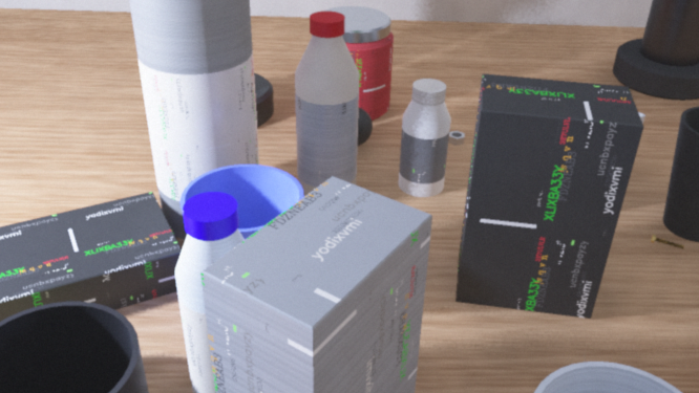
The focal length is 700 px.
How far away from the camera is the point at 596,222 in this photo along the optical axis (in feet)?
1.594

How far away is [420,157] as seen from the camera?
25.44 inches

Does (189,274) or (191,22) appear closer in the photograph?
(189,274)

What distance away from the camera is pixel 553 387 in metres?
0.341

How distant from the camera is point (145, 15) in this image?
50.2 centimetres

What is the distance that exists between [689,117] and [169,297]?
462 mm

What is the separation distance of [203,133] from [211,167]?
3.1 cm

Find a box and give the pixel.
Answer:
[45,267]

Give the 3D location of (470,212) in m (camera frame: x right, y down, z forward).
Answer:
(0.086, 0.011, 0.499)

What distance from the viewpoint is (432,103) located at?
62.3 centimetres

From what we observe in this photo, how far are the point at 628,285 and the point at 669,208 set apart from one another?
4.10 inches

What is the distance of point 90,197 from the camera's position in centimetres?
65.9

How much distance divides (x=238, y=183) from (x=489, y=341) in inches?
8.68

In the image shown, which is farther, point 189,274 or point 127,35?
point 127,35

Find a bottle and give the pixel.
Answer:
(424,139)

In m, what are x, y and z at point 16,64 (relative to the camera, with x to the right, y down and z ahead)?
(-0.426, -0.169, 0.908)

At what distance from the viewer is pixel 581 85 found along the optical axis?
19.30 inches

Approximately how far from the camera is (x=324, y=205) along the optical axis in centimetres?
35.0
